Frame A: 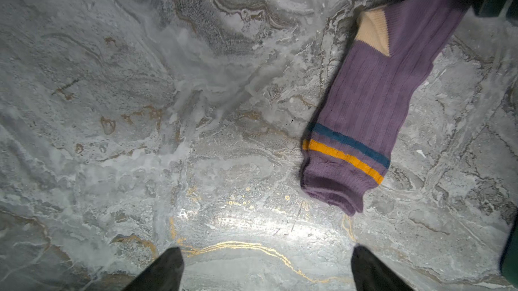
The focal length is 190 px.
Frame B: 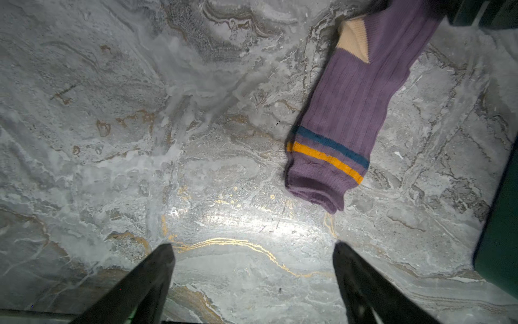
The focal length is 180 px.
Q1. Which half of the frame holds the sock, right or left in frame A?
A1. right

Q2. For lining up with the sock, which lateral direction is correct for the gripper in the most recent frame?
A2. right

